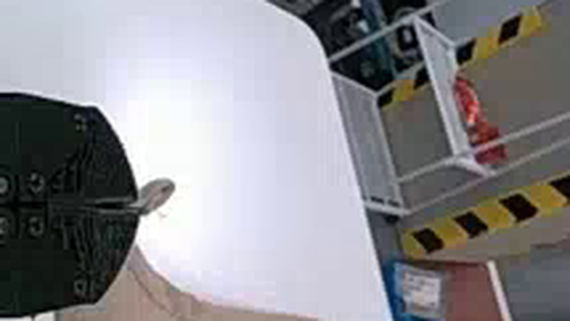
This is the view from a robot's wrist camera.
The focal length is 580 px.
which is nearer, pixel <285, 6> or pixel <189, 157>
1: pixel <285, 6>
2: pixel <189, 157>

2

which is nearer, pixel <224, 237> or pixel <377, 184>
1: pixel <224, 237>
2: pixel <377, 184>

1

which is nearer, pixel <483, 311> or pixel <391, 263>
1: pixel <483, 311>
2: pixel <391, 263>

2

What's the depth to pixel <510, 149>?
1: 3 ft
2: 7 ft

2

How far off is pixel <285, 6> from pixel <224, 237>?
1: 13 ft
2: 7 ft

2

